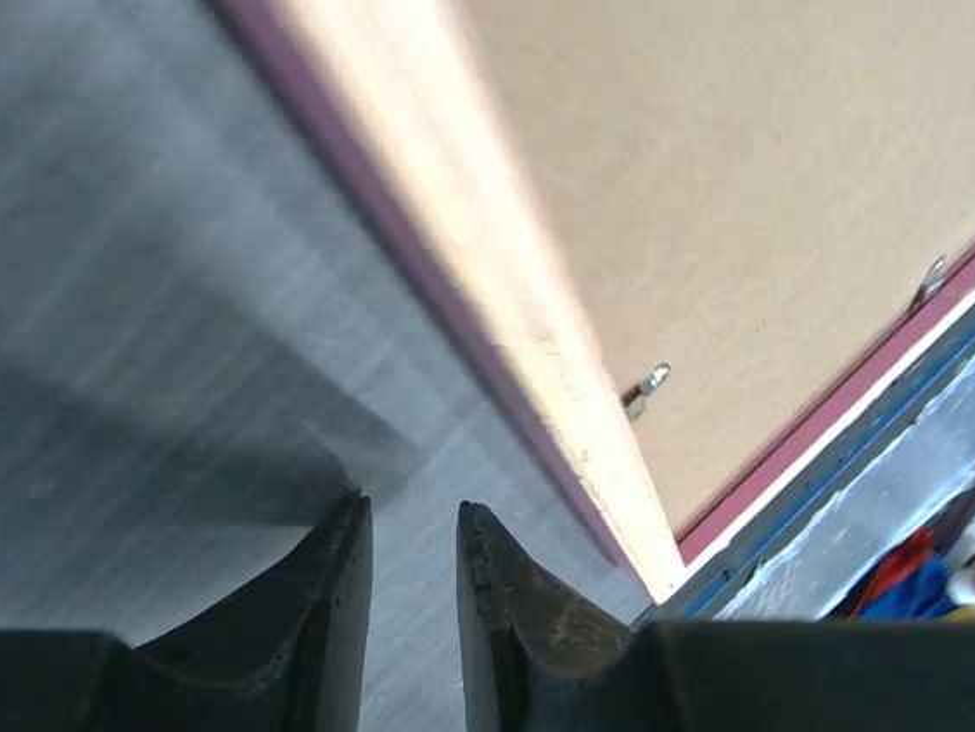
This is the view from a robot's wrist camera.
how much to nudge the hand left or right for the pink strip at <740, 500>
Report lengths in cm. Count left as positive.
-12.1

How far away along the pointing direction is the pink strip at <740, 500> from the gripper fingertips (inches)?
2.8

